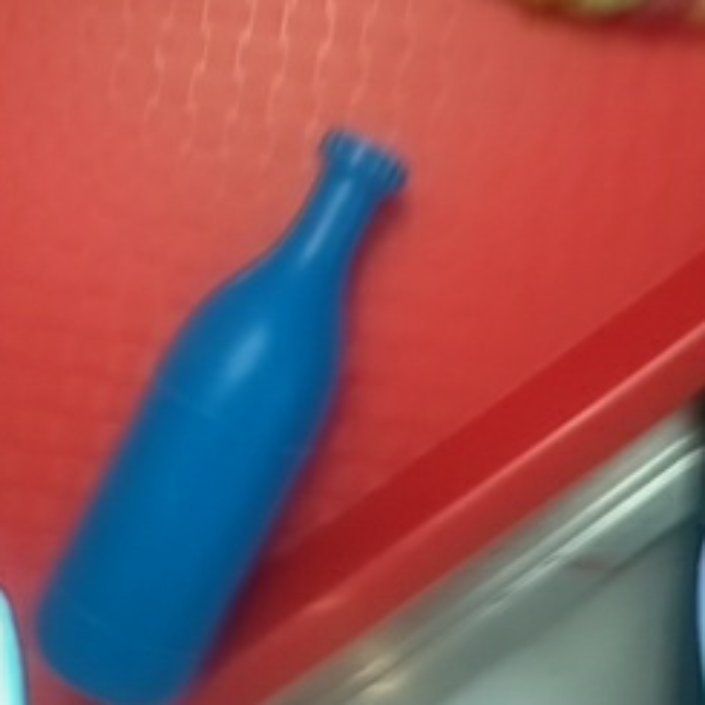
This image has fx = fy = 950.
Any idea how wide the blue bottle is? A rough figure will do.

The blue bottle is roughly 29 mm across.

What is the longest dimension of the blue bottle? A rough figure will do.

Along its longest axis, the blue bottle measures 107 mm.

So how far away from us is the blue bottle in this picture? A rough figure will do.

The blue bottle is at a depth of 160 mm.

